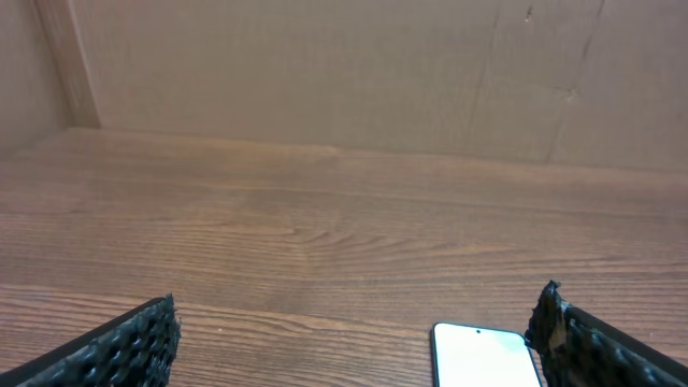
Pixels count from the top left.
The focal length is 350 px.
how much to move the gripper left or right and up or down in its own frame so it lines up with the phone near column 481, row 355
10.7 cm right, then 16.0 cm down
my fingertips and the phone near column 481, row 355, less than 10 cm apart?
no
